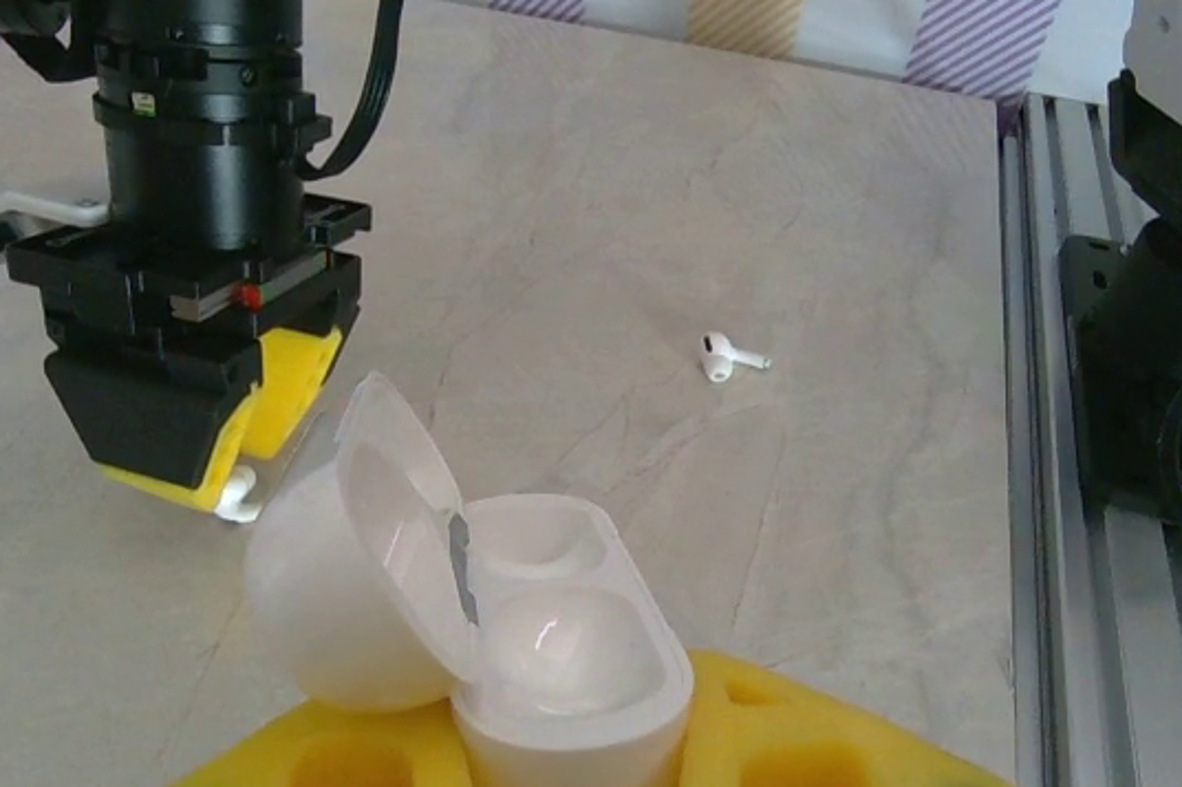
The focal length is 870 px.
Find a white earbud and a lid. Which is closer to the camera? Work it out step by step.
White earbud: pixel (717, 353), depth ≈ 38.8 cm
Lid: pixel (353, 569), depth ≈ 6.2 cm
Comparison: 6.2 < 38.8
Closer: lid
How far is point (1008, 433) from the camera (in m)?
0.379
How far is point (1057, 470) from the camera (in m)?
0.360
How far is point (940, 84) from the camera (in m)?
0.661
